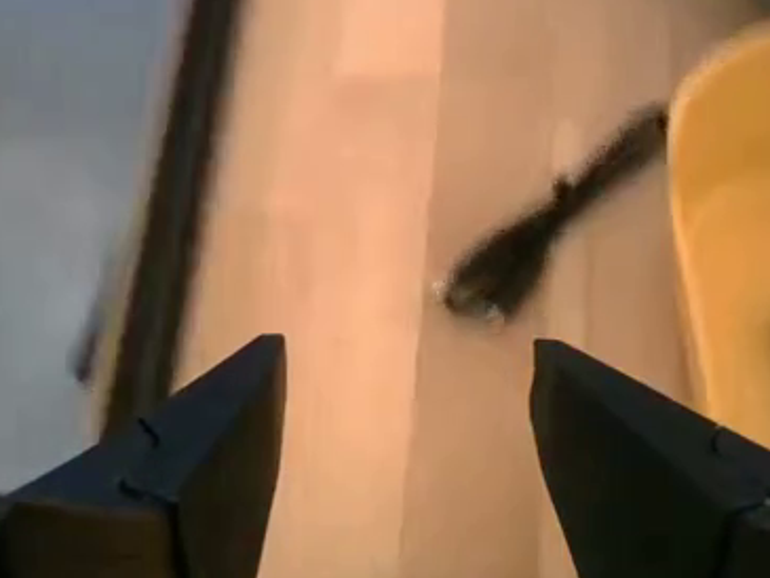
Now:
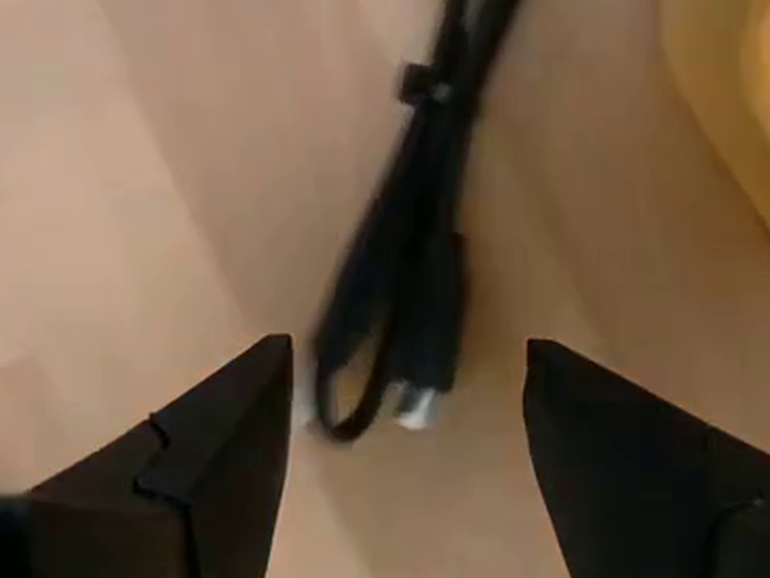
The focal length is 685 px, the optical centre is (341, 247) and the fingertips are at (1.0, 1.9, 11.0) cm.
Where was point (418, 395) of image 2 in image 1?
[494, 309]
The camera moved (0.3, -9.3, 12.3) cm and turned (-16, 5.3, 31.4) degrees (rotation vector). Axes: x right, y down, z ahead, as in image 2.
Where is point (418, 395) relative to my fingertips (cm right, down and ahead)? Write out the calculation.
In image 1: (494, 309)
Lens distortion: small
Corrected for the turn = (494, 309) rotated by (16, -5.3, -31.4) degrees = (393, 52)
Disparity in y = 52 − 395 = -343 px
Pixels from centre = 52 − 247 = -195 px
Depth = (focal length × move down − pixels from centre × move ahead) / disparity = (685 × (-9.3) − (-195) × 12.3) / (-343) = (-6370.5 − (-2398.5)) / (-343) = -3972 / (-343) = 11.6 cm
Right of the camera = (x − centre x) × depth / focal length = (418 − 341) × 11.6 / 685 = 1.3 cm
Down from the camera = (y − centre y) × depth / focal length = (395 − 247) × 11.6 / 685 = 2.5 cm
Offset = (right, down, depth) − fingertips = (1.3, 2.5, 11.6) − (1.0, 1.9, 11.0) = (0.3, 0.6, 0.6) cm
Between the fingers? yes
